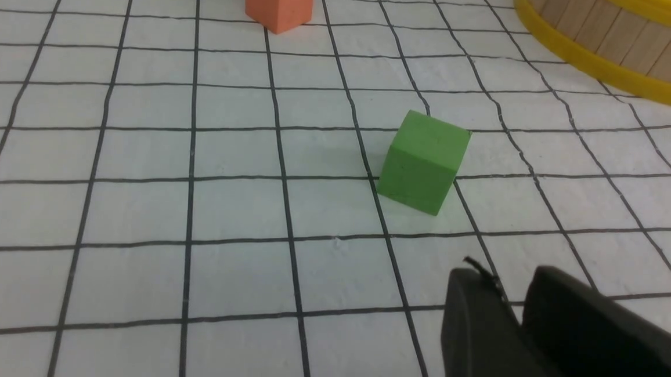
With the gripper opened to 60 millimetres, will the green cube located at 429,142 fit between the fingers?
Yes.
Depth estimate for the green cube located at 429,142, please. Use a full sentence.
From the look of it, the green cube located at 429,142 is 257 millimetres from the camera.
